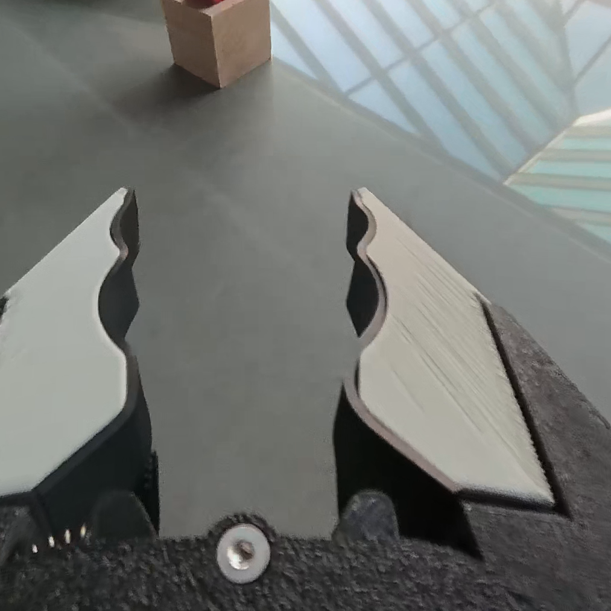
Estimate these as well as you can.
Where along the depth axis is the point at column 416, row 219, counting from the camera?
25.0 cm
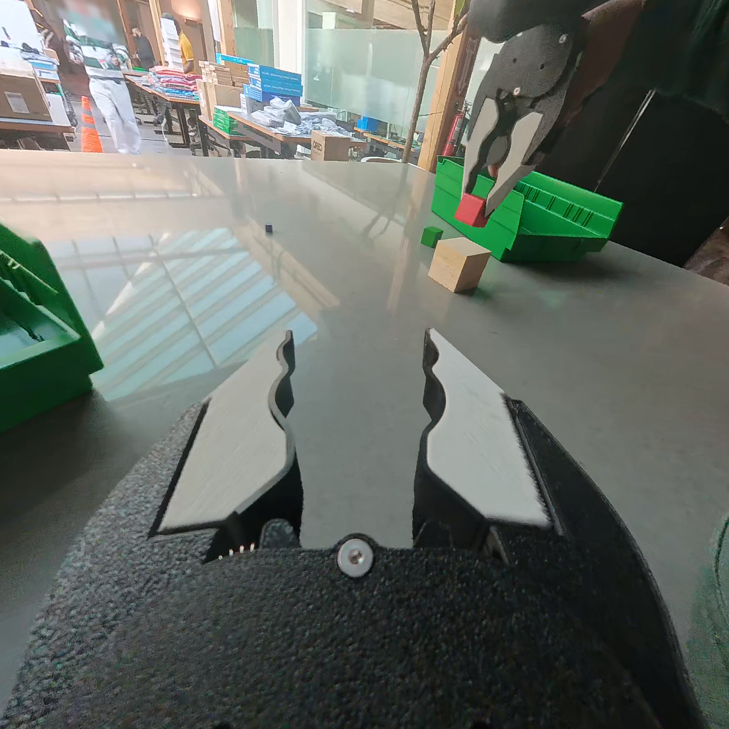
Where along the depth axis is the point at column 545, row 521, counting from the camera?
6.2 cm
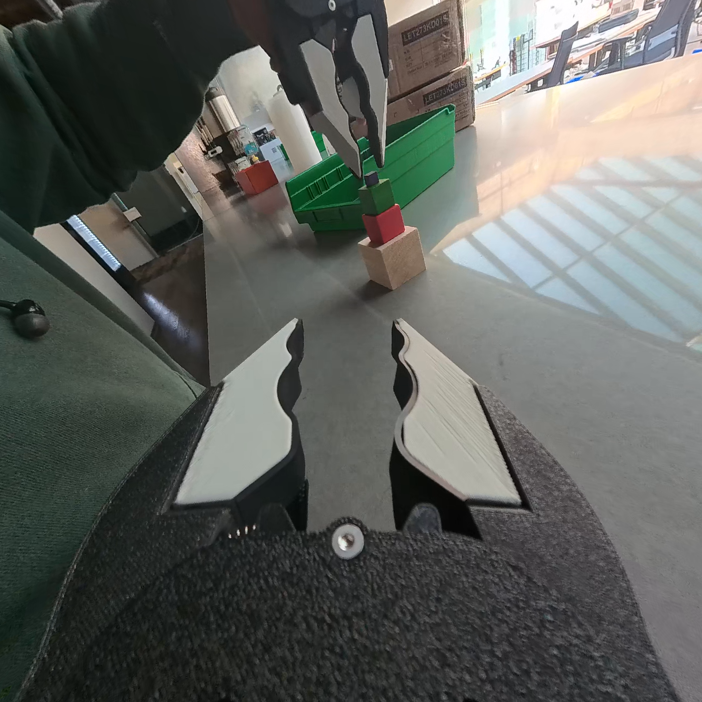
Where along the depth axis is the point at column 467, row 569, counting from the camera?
4.8 cm
